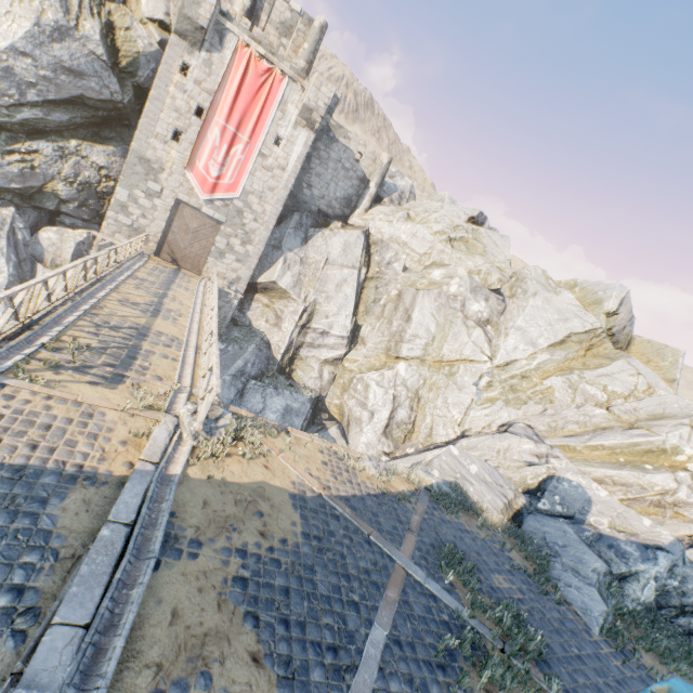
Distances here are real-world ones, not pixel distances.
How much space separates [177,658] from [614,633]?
35.2 ft

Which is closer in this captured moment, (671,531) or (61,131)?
(671,531)

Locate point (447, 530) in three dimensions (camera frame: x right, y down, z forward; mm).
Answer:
(2787, 5053, 9539)

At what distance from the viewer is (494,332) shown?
883 inches

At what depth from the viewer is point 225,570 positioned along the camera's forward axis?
535 centimetres

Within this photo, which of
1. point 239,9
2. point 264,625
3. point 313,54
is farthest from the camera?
point 313,54

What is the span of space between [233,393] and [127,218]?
1248 cm

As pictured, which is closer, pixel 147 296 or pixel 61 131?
pixel 147 296

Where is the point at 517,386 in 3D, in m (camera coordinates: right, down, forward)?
(10.10, 2.34, 20.52)

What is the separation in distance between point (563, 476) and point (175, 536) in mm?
14679

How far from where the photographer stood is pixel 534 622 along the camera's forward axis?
25.5 ft

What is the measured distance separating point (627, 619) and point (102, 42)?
33.5 m

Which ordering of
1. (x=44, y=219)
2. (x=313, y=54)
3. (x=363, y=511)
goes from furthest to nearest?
1. (x=313, y=54)
2. (x=44, y=219)
3. (x=363, y=511)

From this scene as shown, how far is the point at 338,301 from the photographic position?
1013 inches

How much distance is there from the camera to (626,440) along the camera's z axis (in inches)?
584

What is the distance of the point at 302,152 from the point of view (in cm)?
2303

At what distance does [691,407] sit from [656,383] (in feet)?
12.3

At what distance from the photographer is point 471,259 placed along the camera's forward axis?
26.8m

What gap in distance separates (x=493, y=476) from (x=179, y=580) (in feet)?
38.7

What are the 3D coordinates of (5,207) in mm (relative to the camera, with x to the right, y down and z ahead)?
(-19119, -7812, 19453)

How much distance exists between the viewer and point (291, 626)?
5.05 metres

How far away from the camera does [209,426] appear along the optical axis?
26.9ft
